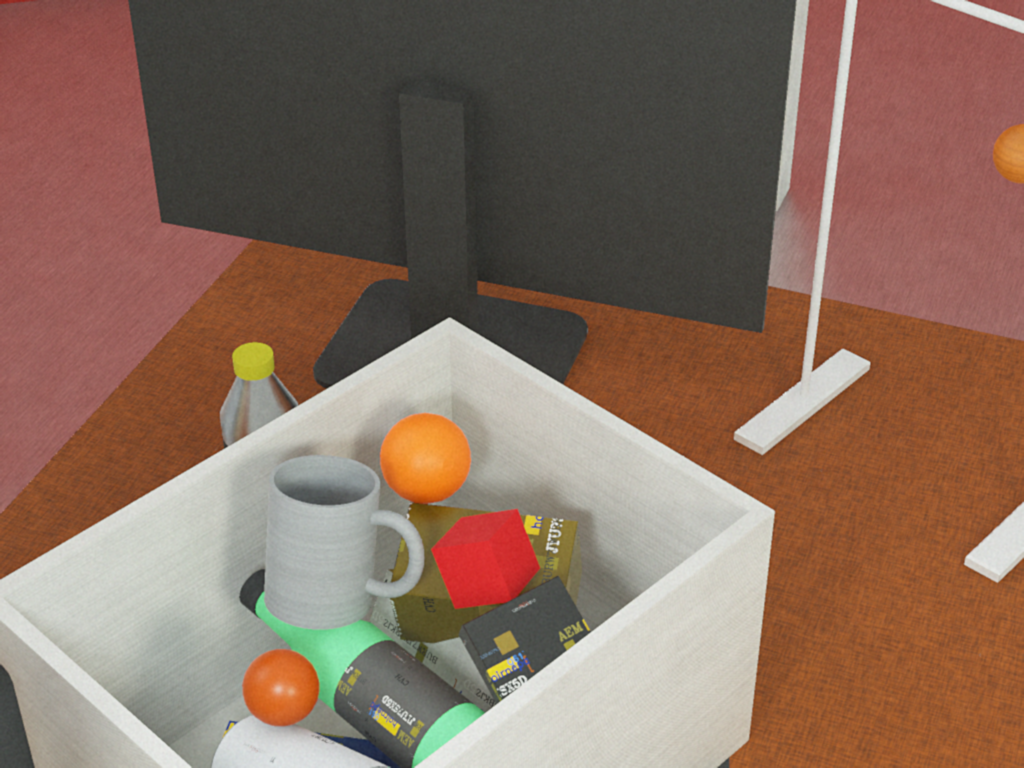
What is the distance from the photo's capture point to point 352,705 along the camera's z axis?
1.159 meters

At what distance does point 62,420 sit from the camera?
2.674m

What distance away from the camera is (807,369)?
5.118 feet

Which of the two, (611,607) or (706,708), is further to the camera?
(611,607)

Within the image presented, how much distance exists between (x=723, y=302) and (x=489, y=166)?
226 millimetres

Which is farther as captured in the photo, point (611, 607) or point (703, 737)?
point (611, 607)

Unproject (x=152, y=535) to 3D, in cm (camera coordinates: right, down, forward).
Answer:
(-23.4, 9.8, 117.6)

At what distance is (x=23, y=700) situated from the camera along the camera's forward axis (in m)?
1.124

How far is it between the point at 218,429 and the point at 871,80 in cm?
221.2

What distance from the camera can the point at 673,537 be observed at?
4.026ft

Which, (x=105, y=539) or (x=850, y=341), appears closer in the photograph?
(x=105, y=539)

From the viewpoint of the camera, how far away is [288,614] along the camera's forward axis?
3.869 ft

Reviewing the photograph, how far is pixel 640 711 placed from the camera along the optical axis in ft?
3.748

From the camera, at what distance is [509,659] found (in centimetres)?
113.4

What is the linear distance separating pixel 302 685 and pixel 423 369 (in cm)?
29.6

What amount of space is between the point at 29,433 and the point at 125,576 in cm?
154.6

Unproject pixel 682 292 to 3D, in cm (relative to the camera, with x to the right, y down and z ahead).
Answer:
(14.4, -7.7, 152.4)
